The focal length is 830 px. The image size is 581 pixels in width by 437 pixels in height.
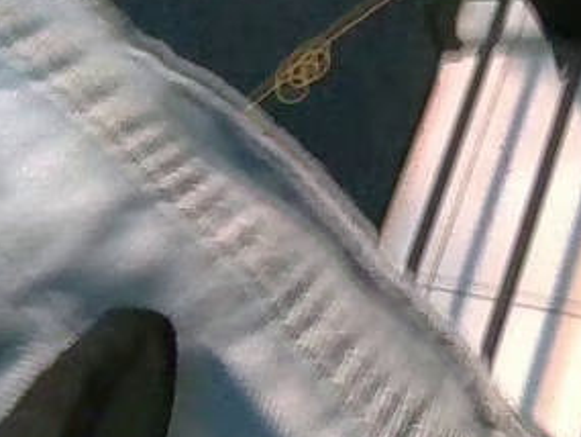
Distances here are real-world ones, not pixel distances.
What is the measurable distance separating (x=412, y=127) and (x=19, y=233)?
0.857 m

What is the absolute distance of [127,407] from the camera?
8.9 centimetres

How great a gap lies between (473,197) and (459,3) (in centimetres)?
21.6

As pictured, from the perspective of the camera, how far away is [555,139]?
838 mm

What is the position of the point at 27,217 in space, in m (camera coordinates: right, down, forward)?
(-0.040, 0.000, 0.128)

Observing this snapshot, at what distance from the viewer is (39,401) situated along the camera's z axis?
8.0 cm

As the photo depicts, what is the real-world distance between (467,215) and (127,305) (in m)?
0.811

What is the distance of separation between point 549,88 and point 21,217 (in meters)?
0.851

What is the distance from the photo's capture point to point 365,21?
1044 mm

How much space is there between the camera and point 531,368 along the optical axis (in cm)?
80.4

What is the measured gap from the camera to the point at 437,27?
0.939 m

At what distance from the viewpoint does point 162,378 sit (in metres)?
0.100

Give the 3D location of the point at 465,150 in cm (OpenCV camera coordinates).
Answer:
(20.0, -7.7, 92.1)

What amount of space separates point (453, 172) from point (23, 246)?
82.0 centimetres

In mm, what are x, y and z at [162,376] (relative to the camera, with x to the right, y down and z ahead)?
(-15, 19, 100)

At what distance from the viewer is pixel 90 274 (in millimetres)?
119

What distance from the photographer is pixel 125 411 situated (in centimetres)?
8.8
